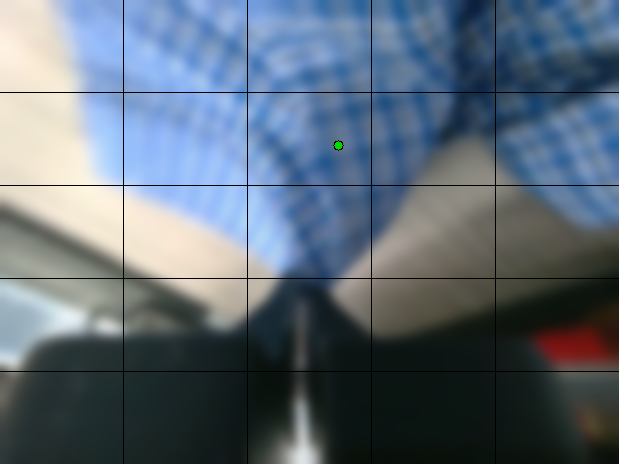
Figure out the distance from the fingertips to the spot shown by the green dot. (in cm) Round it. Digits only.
7
